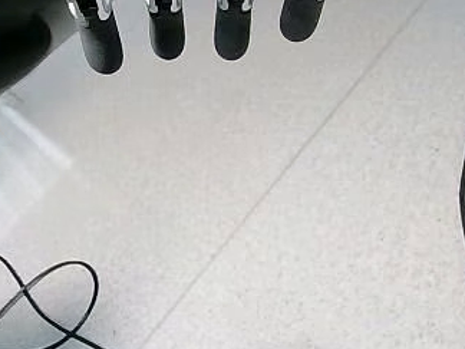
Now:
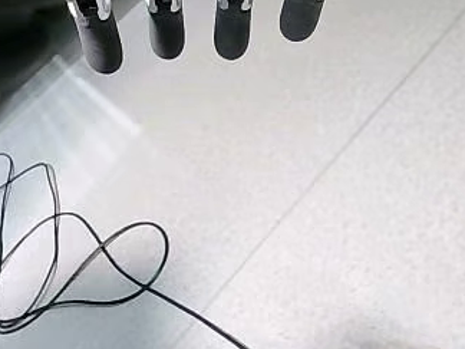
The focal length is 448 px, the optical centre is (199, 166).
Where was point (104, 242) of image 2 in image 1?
[26, 284]
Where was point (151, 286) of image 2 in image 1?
[77, 332]
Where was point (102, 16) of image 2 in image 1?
on the gripper
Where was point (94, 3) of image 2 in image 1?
on the gripper
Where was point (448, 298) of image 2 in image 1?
[378, 329]
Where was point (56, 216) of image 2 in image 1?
out of view
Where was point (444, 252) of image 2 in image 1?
[373, 282]
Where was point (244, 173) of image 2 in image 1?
[178, 206]
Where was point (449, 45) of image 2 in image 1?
[371, 81]
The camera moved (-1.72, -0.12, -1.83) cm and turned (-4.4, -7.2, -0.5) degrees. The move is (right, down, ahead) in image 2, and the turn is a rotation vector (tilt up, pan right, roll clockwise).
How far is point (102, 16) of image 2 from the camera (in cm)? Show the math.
In image 1: it moves with the camera, so can't triangulate
Estimated depth ≈ 16.0 cm
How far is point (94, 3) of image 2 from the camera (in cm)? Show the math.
In image 1: it moves with the camera, so can't triangulate
Estimated depth ≈ 15.2 cm
